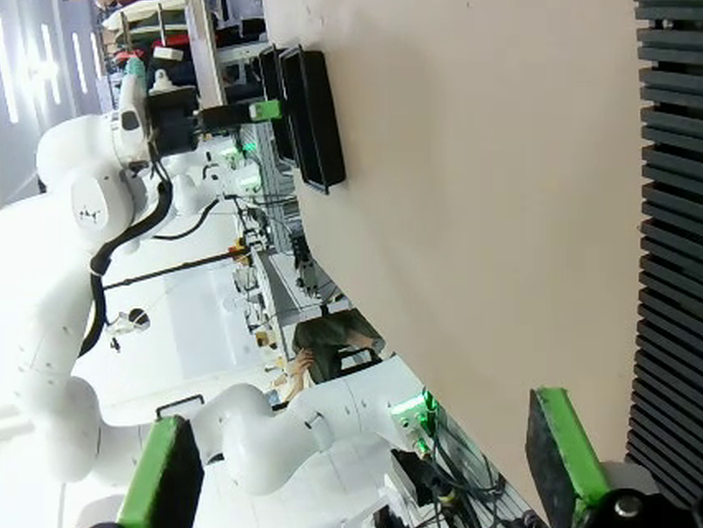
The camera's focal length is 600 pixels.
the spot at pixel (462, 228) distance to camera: 45.7 centimeters
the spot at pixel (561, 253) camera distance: 33.2 centimeters
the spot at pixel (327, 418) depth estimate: 99.5 centimeters
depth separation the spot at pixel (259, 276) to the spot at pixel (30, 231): 108.7 centimeters
